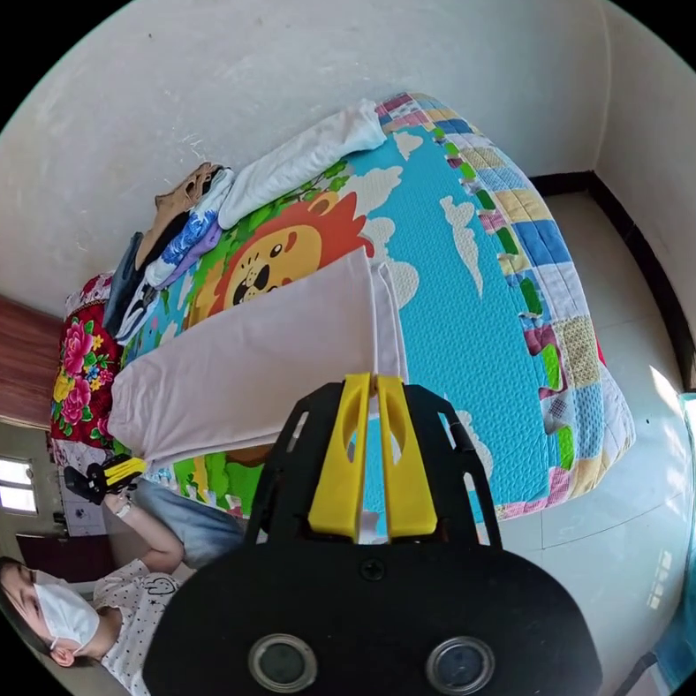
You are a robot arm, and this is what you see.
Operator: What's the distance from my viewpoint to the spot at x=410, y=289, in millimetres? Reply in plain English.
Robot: 371 millimeters from the camera.
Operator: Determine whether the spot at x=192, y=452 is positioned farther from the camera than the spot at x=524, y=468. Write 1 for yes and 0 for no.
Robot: 1
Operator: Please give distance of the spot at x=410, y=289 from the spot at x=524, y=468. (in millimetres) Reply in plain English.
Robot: 298 millimeters or so.
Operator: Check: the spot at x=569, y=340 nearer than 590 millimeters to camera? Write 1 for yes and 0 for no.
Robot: 1
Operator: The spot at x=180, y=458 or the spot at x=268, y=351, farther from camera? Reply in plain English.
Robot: Looks like the spot at x=180, y=458.
